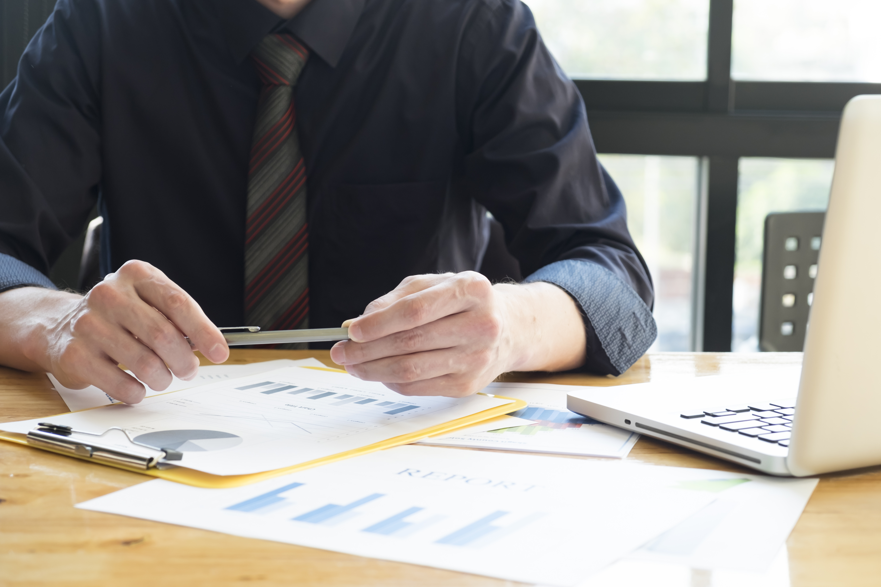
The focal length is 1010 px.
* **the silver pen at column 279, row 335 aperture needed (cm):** 1.0
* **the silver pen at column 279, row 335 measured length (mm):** 129
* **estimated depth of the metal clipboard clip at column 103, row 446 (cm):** 70.0
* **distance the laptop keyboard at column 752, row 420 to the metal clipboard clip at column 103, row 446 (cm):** 46.7
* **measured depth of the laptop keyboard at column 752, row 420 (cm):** 74.8
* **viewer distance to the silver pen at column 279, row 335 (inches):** 31.3
